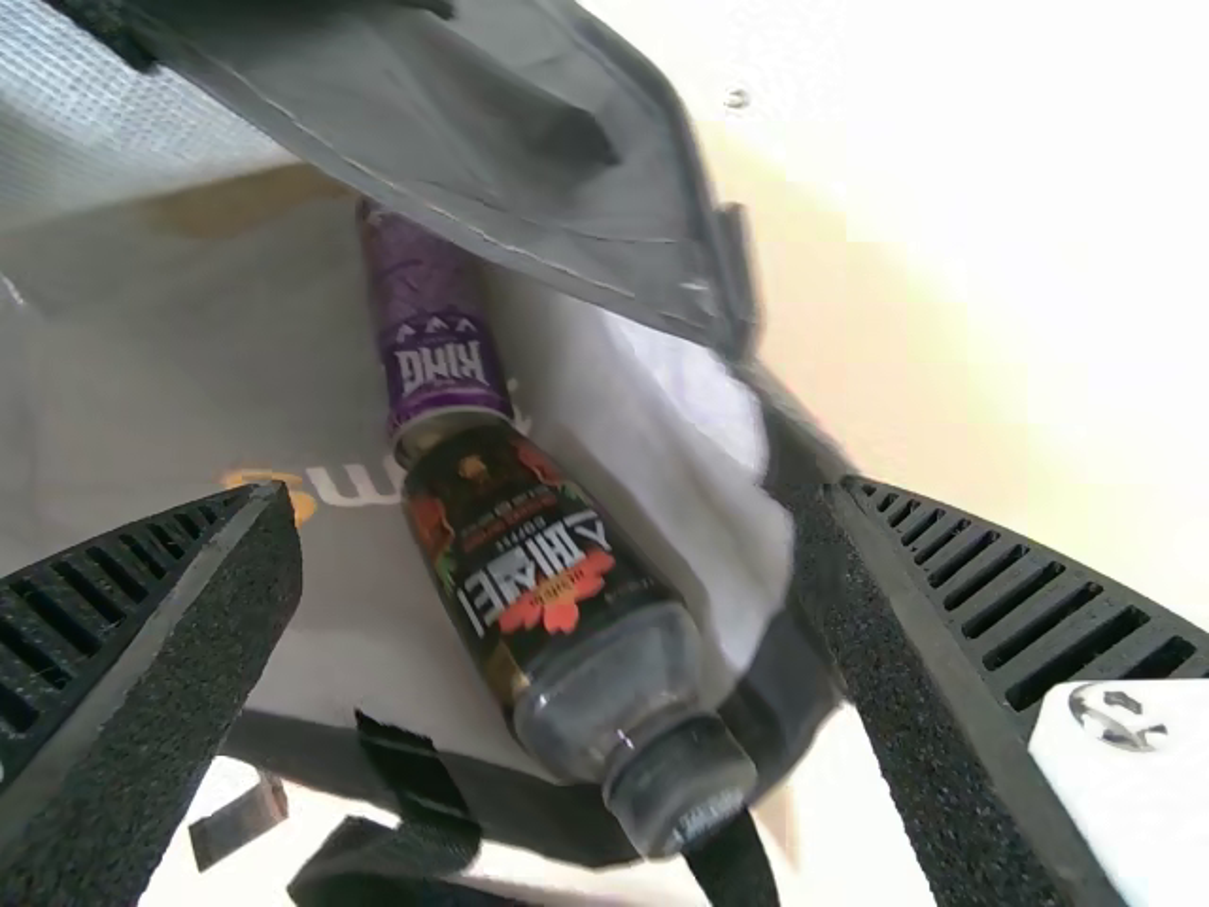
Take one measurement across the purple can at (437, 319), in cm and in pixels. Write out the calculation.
True span ≈ 5.0 cm
Edges: (376, 334), (482, 310)
Span in the image = √((482 − 376)² + (334 − 310)²) = 109 px
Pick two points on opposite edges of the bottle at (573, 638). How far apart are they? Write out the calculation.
True span ≈ 6.8 cm
Edges: (487, 685), (668, 587)
Span in the image = √((668 − 487)² + (685 − 587)²) = 206 px
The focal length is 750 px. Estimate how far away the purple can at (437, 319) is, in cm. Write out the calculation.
Depth = focal length × true span / span in the image = 750 × 5.0 / 109 = 34.4 cm
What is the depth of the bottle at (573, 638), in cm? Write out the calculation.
Depth = focal length × true span / span in the image = 750 × 6.8 / 206 = 24.8 cm
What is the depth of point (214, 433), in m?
0.37
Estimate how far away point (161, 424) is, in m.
0.37
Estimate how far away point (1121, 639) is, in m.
0.07
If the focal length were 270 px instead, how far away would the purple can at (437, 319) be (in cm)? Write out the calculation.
Depth = focal length × true span / span in the image = 270 × 5.0 / 109 = 12.4 cm
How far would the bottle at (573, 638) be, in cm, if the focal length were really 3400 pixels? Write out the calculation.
Depth = focal length × true span / span in the image = 3400 × 6.8 / 206 = 112.2 cm
